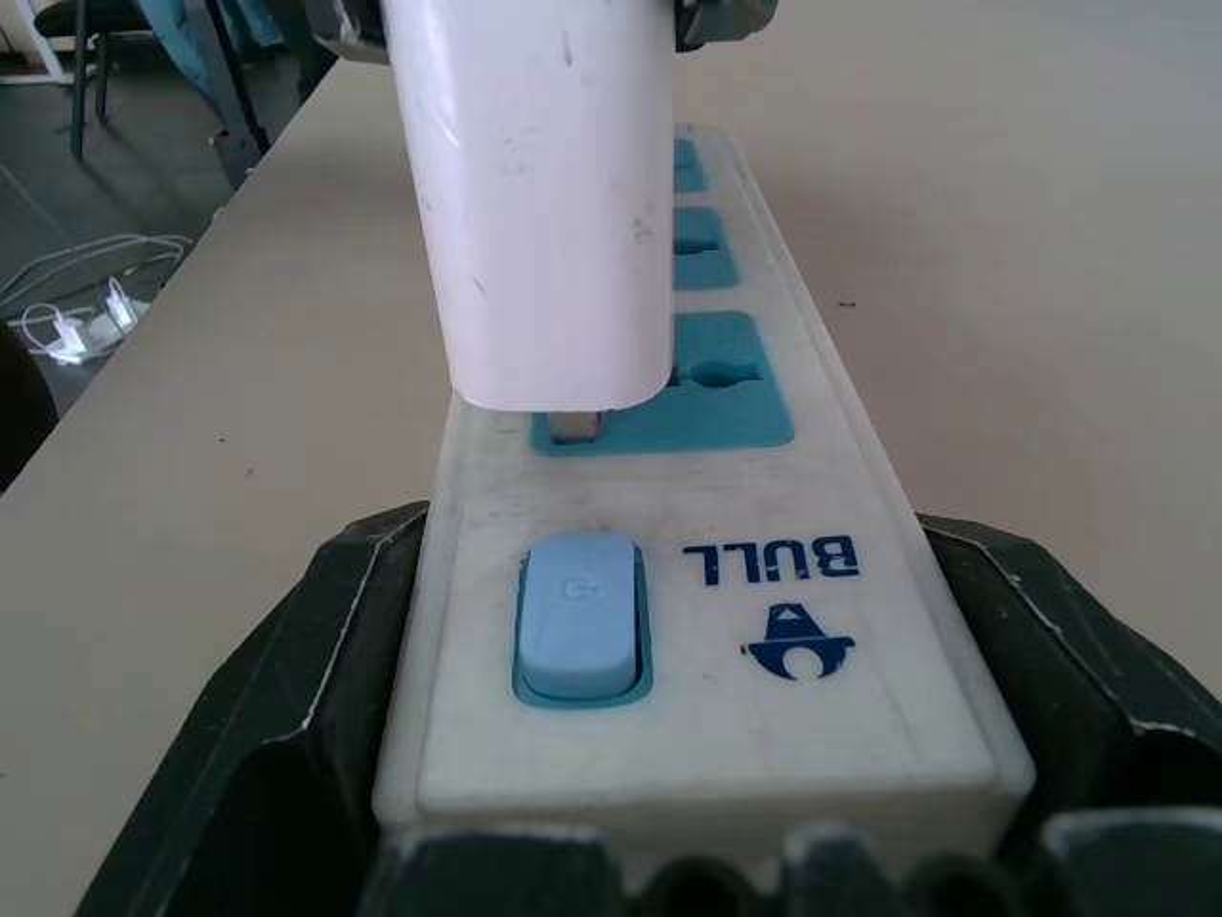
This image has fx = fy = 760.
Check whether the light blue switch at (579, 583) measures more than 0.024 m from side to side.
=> No.
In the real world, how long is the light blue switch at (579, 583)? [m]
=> Around 0.017 m.
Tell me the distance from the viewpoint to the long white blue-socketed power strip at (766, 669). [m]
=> Around 0.070 m.
